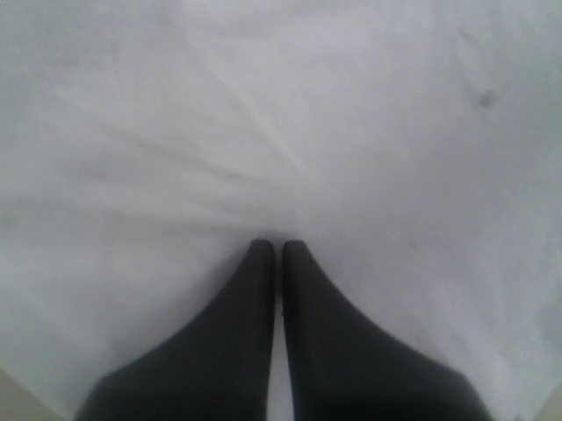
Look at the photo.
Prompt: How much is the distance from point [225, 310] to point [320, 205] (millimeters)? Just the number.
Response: 53

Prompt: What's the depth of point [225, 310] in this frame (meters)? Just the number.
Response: 0.082

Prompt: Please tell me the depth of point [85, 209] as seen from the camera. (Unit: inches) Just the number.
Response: 4.6

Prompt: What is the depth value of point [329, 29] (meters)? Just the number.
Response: 0.122

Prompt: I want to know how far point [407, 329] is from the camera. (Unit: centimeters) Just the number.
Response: 13.7

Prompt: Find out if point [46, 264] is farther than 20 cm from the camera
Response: no

